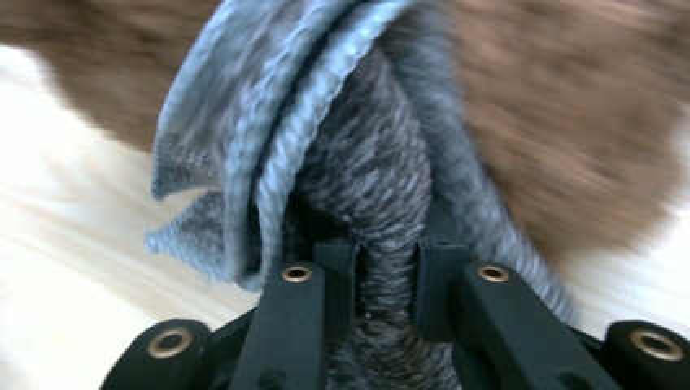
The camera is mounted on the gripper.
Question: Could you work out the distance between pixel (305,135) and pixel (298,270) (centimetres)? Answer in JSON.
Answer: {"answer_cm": 2.7}

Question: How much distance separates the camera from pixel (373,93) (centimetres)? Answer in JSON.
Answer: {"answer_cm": 7.0}

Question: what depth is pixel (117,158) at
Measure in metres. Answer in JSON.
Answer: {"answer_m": 0.212}

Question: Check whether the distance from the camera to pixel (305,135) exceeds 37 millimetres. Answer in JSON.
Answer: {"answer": true}

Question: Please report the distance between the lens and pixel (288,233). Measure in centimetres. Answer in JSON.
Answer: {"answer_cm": 8.4}

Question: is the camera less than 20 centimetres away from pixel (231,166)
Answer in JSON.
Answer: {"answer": true}

